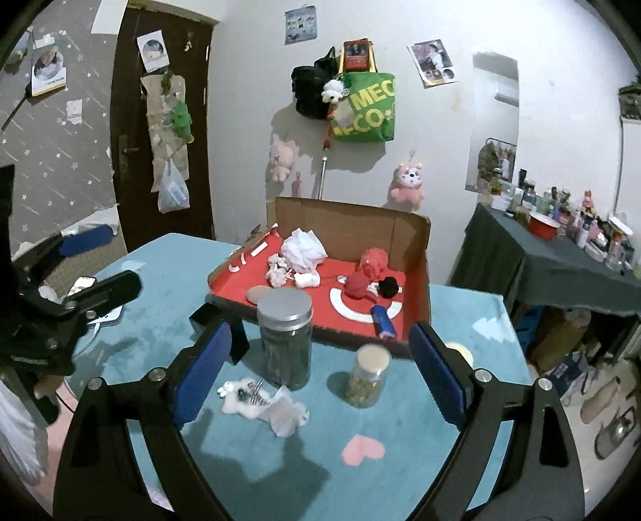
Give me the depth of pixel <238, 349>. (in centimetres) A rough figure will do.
31 centimetres

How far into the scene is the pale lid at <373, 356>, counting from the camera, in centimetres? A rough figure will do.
24 centimetres

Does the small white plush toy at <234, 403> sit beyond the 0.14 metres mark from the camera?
yes

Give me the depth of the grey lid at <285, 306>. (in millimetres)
236 millimetres

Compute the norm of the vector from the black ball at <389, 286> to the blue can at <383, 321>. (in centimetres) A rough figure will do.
9 centimetres

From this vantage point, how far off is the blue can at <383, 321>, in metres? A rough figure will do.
0.37 metres

